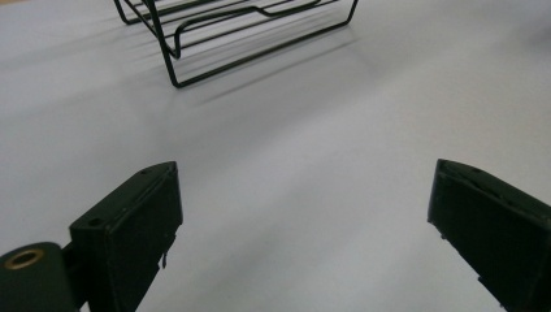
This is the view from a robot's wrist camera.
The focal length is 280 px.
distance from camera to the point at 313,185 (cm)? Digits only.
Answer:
18.1
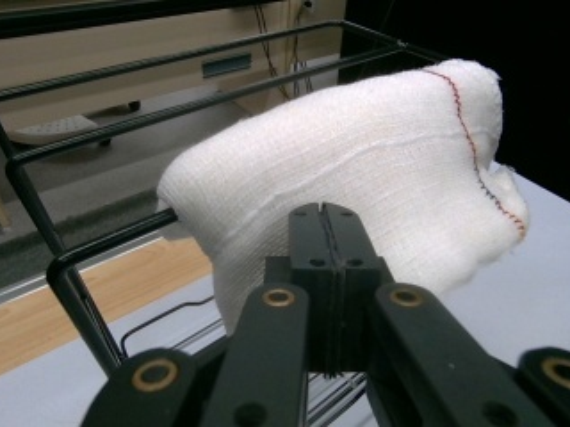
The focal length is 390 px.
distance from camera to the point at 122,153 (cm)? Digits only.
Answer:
163.3
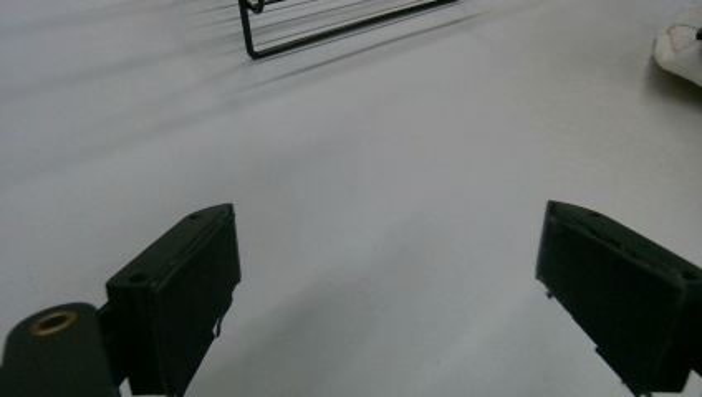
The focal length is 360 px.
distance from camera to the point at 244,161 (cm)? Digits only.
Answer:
17.7
